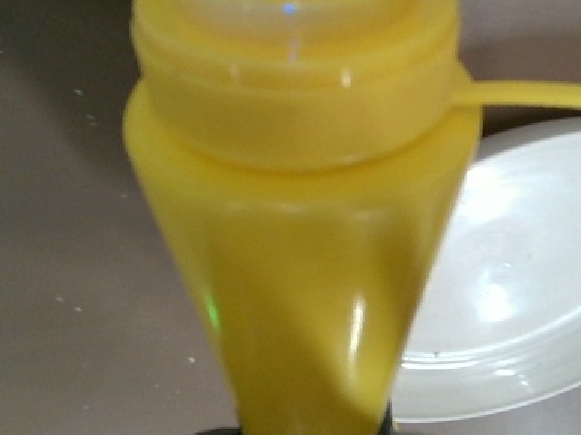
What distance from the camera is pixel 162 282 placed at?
9.05 inches

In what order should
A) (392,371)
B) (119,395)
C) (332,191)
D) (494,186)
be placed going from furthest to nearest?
1. (119,395)
2. (494,186)
3. (392,371)
4. (332,191)

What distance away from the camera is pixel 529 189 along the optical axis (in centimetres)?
20.7

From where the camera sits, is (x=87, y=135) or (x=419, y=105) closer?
(x=419, y=105)

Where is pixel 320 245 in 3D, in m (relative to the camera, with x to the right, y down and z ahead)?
(0.004, 0.004, 0.082)

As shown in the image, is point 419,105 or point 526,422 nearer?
point 419,105

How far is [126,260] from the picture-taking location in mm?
218

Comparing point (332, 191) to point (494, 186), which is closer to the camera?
point (332, 191)

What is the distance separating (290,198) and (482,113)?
5.14 inches

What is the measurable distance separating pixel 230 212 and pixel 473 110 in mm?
113

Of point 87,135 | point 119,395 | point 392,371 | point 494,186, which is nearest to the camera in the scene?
point 392,371

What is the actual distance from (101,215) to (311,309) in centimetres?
13.0

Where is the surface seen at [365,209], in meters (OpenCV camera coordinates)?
(0.011, -0.001, 0.081)

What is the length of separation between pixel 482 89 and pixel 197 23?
118 millimetres

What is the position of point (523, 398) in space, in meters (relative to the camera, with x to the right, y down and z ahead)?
(0.126, 0.099, 0.305)

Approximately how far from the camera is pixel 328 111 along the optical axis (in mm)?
80

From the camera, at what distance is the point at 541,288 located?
260 millimetres

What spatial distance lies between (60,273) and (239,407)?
0.410 ft

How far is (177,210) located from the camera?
3.33 inches

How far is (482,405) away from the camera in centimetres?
30.7

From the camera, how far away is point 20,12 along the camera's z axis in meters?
0.15

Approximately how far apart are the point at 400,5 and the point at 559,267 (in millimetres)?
180

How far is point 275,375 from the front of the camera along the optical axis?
0.340 feet
